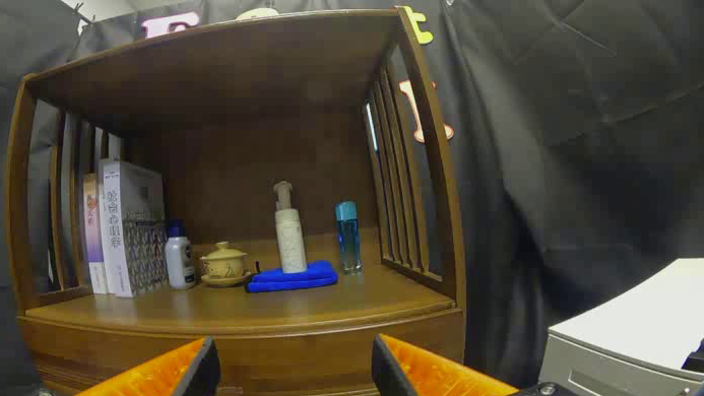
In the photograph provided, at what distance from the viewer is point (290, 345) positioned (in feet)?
0.928

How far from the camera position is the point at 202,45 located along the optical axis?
356 millimetres

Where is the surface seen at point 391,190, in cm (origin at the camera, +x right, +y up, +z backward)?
(6.6, 1.4, -55.0)

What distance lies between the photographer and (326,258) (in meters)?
0.674

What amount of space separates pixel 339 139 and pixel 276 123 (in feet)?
0.464

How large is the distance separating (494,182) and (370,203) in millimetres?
740

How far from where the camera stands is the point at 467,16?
4.178 ft

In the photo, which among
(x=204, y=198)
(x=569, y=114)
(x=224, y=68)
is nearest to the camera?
(x=224, y=68)

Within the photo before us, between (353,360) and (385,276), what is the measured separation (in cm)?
24.2

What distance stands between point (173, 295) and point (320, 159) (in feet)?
1.385

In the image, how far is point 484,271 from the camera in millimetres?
1228

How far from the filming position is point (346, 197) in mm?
694

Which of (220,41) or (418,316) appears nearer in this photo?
(418,316)

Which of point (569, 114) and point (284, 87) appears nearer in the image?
point (284, 87)

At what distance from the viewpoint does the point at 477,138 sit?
128.1 cm

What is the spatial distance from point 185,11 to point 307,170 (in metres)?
1.411

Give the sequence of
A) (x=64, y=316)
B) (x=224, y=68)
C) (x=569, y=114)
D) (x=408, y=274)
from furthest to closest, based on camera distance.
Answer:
(x=569, y=114), (x=408, y=274), (x=224, y=68), (x=64, y=316)

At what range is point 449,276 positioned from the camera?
0.334 meters

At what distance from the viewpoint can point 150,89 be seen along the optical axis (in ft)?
1.430

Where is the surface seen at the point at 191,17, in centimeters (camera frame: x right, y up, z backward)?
(-75.8, 105.9, -129.9)

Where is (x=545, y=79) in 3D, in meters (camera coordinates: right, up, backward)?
(0.702, 0.465, -0.960)

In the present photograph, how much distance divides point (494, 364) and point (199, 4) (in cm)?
233.9

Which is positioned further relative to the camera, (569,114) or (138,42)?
(569,114)
